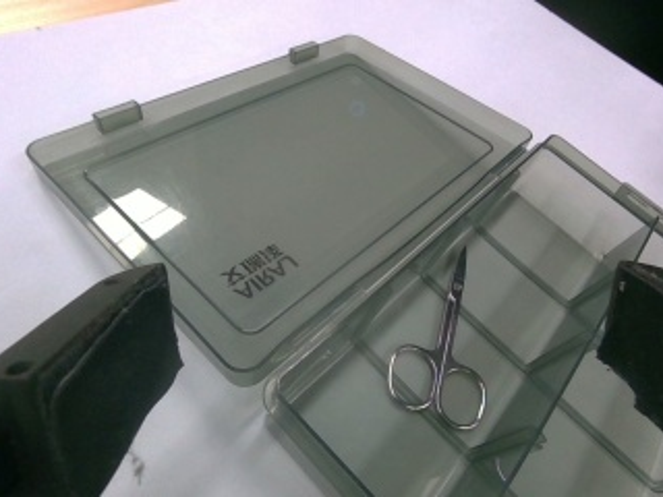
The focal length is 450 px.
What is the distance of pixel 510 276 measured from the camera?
21.9cm

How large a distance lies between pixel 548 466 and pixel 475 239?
4.17 inches

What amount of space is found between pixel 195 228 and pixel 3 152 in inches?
3.36

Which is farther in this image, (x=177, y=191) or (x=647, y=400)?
(x=177, y=191)

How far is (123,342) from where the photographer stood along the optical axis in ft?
0.23

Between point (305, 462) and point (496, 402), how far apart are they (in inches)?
3.19

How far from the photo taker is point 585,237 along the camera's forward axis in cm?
24.1

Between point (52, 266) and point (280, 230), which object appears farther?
point (280, 230)

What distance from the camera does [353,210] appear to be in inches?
8.62

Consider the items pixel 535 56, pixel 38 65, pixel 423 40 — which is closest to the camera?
pixel 38 65

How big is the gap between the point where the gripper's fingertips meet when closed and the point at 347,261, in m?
0.09

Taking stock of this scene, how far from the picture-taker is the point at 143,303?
0.256 ft

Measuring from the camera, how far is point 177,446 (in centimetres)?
14.5

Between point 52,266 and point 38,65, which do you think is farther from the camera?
point 38,65

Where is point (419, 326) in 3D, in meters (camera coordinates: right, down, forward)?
(0.038, 0.033, 0.190)

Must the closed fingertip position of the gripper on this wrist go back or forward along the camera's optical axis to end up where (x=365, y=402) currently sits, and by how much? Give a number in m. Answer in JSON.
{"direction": "forward", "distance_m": 0.053}

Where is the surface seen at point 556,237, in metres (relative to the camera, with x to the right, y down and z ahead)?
(0.124, -0.006, 0.243)

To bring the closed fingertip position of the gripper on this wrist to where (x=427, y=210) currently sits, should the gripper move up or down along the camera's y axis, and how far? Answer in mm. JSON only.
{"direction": "up", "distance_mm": 27}

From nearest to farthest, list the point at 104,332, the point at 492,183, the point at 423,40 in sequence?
the point at 104,332 → the point at 492,183 → the point at 423,40

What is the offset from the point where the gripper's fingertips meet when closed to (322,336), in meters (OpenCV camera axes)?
(-0.016, 0.026, 0.059)

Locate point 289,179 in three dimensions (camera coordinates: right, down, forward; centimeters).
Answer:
(-2.0, -3.4, 21.9)

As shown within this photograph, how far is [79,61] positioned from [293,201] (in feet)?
0.43

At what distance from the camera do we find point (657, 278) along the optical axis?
3.03 inches

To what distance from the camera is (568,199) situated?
23.6cm

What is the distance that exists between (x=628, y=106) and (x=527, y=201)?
183 millimetres

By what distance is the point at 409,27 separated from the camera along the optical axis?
0.33 m

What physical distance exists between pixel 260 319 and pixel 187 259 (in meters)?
0.04
